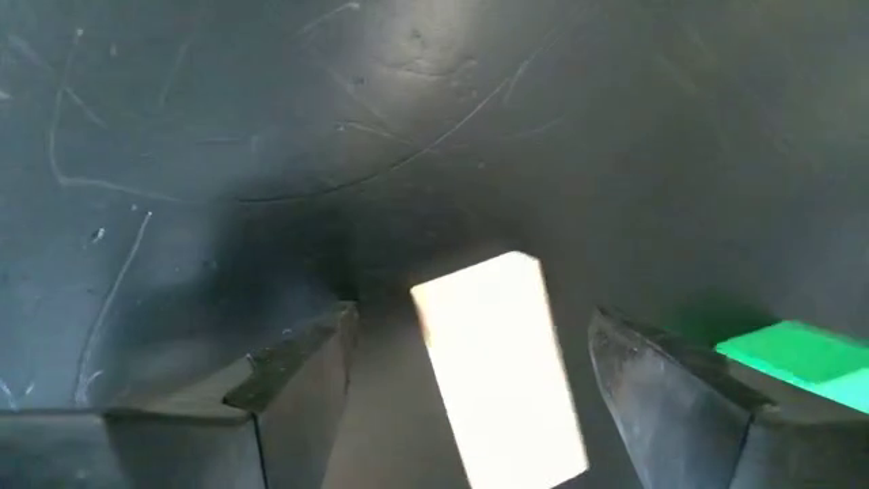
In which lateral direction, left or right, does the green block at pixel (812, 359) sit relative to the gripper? right
